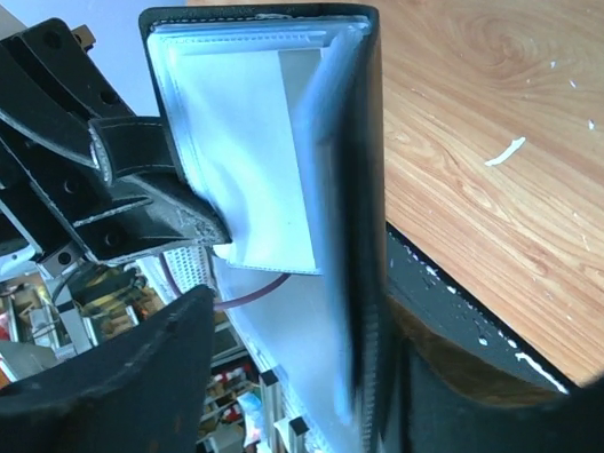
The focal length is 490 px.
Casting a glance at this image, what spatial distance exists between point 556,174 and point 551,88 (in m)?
0.044

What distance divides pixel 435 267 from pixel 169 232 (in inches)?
9.07

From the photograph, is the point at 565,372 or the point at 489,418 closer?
the point at 489,418

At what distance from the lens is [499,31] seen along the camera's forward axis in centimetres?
25.7

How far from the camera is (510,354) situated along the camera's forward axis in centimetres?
32.7

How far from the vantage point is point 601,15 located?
209mm

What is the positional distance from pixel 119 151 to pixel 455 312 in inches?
10.88

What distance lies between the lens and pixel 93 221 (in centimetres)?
21.4

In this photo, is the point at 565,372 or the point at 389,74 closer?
the point at 565,372

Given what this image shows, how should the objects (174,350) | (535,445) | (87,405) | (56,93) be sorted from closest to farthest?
(535,445) → (87,405) → (174,350) → (56,93)

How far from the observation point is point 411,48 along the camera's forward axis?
319 mm

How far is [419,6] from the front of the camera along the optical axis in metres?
0.302

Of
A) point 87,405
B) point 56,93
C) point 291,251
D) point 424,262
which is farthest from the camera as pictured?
point 424,262

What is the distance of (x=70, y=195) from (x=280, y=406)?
78.0 cm

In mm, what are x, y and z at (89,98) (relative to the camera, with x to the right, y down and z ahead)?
(-88, -53, 206)

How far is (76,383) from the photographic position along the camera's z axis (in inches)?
2.95

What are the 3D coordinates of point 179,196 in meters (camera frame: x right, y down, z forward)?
(-0.044, -0.011, 0.178)

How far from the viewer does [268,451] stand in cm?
103.6

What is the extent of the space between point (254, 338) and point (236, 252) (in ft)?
2.568

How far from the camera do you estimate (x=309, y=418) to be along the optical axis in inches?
31.24

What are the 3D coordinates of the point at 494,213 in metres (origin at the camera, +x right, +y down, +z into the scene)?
(0.119, -0.008, 0.300)

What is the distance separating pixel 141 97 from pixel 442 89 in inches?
24.04

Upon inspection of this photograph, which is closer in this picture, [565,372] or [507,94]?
[507,94]
